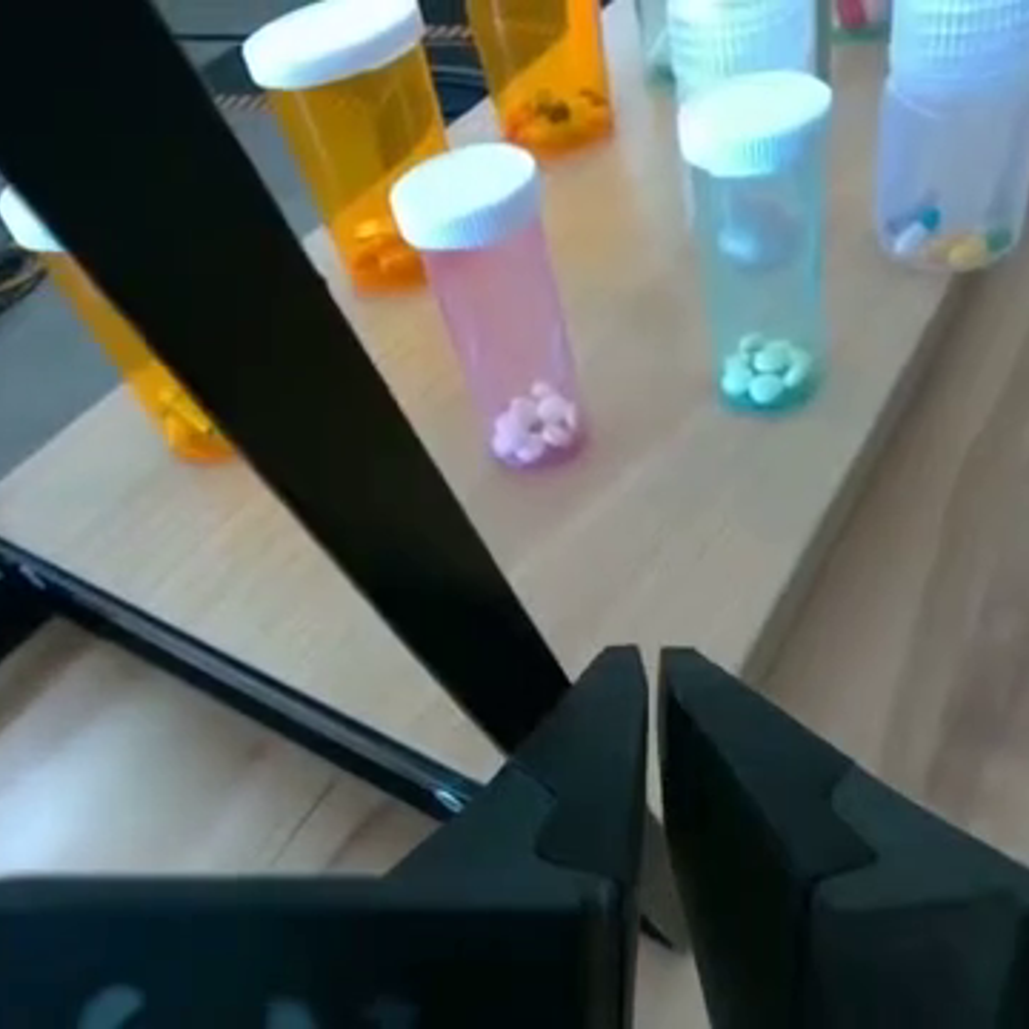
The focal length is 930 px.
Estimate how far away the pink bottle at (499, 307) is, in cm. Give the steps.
Physical span ~ 2.4 cm
Opposite edges: (444, 318), (559, 296)
Span in pixels = sqrt((559 - 444)**2 + (318 - 296)**2) = 117 px
Depth = focal length * physical span / span in pixels = 930 * 2.4 / 117 = 19.1 cm
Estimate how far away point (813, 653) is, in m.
0.206
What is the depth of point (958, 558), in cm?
21.7
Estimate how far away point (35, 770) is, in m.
0.226
